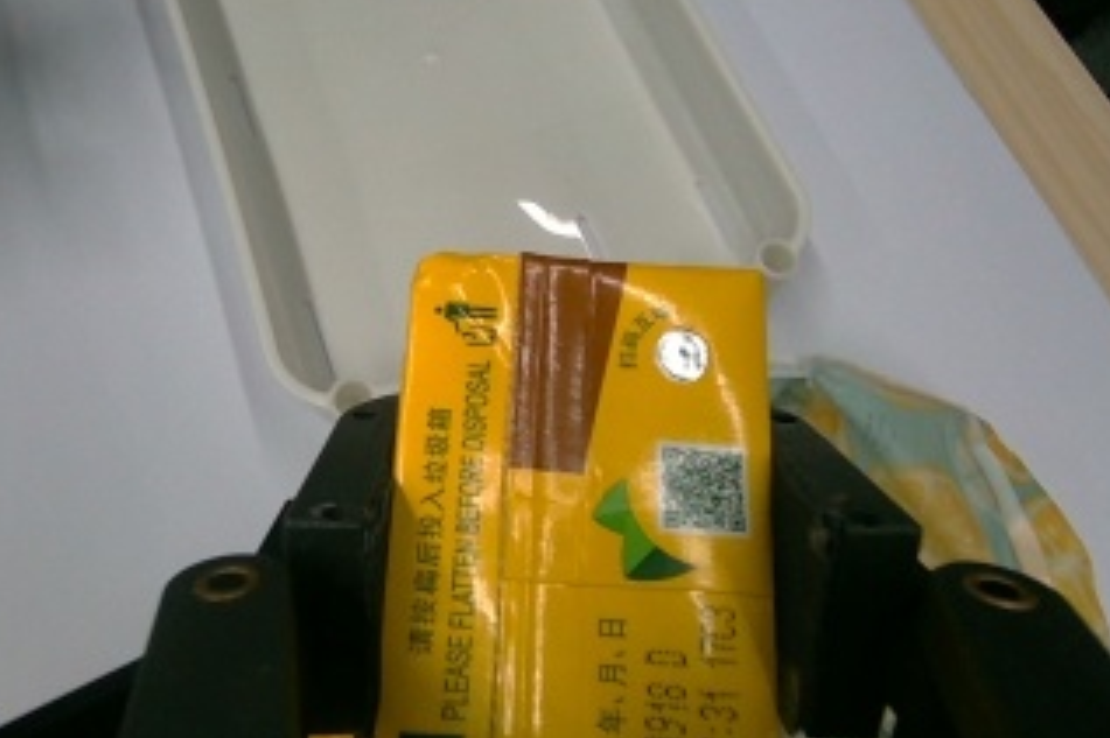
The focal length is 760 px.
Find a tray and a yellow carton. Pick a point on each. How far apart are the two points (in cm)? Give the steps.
Tray: pixel (421, 113), depth ≈ 32.8 cm
Yellow carton: pixel (579, 613), depth ≈ 7.8 cm
Offset in the image plane ≈ 15.0 cm
Depth offset = 32.8 - 7.8 = 25.0 cm
Straight-line distance = sqrt(offset in the image plane^2 + depth offset^2) = sqrt(15.0^2 + 25.0^2) = 29.2 cm
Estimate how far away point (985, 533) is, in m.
0.24
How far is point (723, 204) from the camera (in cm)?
31.2
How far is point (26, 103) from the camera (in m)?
0.33
